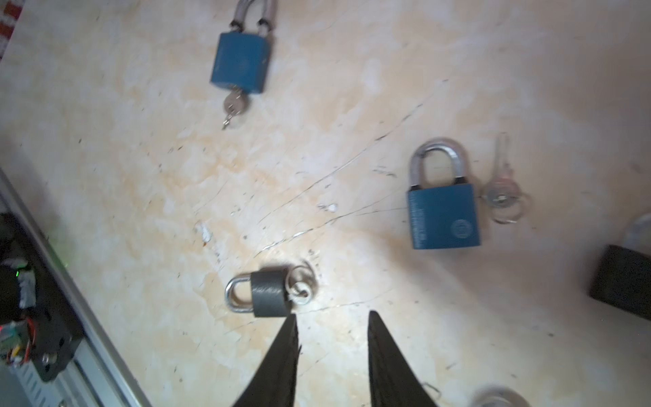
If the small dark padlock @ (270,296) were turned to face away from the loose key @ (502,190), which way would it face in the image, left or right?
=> Left.
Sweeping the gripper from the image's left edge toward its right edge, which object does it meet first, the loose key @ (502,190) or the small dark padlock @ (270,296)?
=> The small dark padlock.
